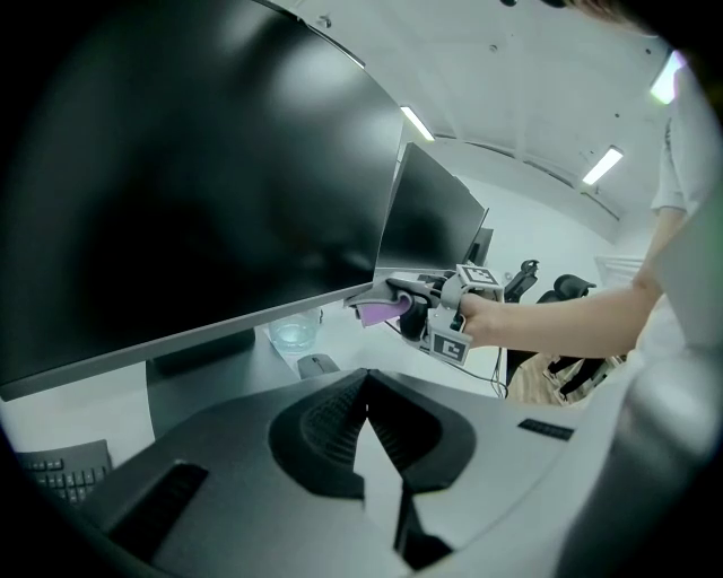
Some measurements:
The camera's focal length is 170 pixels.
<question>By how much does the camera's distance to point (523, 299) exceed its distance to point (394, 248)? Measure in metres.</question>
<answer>1.42</answer>
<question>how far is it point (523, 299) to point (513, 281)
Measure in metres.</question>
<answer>0.85</answer>
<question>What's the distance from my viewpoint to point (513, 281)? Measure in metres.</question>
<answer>1.41</answer>
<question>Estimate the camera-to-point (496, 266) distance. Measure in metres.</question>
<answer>2.85</answer>
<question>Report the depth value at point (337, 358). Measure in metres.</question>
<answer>0.31</answer>
